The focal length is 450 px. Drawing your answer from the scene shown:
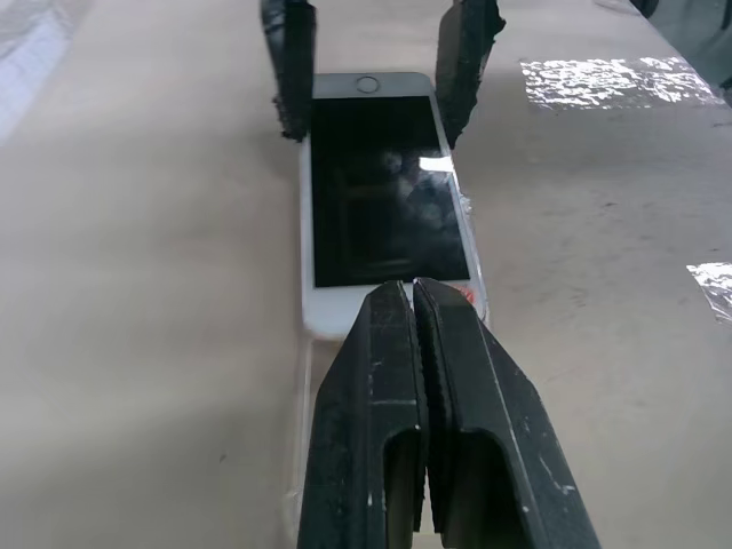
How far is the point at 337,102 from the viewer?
0.173m

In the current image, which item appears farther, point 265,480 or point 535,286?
point 535,286

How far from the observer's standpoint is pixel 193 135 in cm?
20.1

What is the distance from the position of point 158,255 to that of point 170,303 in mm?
22

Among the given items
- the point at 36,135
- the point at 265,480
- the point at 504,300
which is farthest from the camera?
the point at 36,135

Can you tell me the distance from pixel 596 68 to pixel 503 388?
242 mm

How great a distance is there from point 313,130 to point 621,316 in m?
0.123

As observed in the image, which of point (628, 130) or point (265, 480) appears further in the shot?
point (628, 130)

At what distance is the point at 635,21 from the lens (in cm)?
27.1

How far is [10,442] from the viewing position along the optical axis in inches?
4.76

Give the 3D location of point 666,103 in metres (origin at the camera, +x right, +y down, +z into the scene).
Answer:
(0.148, -0.085, 0.220)

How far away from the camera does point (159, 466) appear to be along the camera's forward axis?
0.383ft

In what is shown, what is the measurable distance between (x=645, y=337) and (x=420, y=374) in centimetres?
11.1

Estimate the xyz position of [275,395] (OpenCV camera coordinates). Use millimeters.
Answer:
(-26, 34, 128)

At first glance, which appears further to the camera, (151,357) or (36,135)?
(36,135)

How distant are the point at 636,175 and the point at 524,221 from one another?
0.060m

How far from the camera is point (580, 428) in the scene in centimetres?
12.3

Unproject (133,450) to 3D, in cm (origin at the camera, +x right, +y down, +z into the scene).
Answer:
(-6.2, 4.7, 11.9)

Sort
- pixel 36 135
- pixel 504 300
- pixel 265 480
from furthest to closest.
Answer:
pixel 36 135 → pixel 504 300 → pixel 265 480

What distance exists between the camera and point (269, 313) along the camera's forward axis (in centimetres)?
14.4

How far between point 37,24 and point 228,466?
30.5 cm

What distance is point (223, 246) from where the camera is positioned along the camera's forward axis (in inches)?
6.34

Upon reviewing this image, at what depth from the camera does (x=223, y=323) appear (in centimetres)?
14.2
